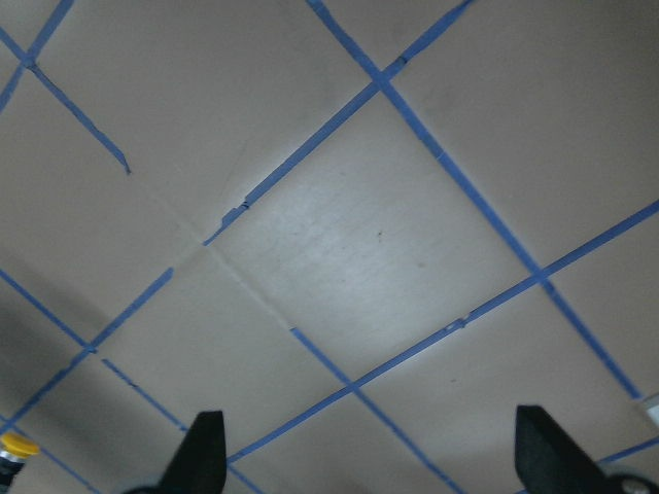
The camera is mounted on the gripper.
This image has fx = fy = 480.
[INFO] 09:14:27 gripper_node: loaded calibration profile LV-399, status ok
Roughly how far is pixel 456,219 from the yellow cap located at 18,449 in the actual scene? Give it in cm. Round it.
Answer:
roughly 57 centimetres
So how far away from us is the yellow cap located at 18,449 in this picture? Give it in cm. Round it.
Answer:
roughly 56 centimetres
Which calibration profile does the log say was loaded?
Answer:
The log says calibration profile LV-399 was loaded.
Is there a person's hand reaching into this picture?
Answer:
No, there is no hand in view.
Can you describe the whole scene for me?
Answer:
The camera looks down at a pale tiled floor crossed by blue lines that look like tape, with some gaps in them. Two dark gripper fingers poke in along the bottom edge. A dark object with a yellow top sits at the lower left, and a bit of something pale shows at the right edge.
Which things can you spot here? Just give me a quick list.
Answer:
Tiled floor, blue lines, dark gripper fingers, a dark object with a yellow top, part of a pale object
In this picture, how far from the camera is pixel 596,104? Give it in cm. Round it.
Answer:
roughly 40 centimetres
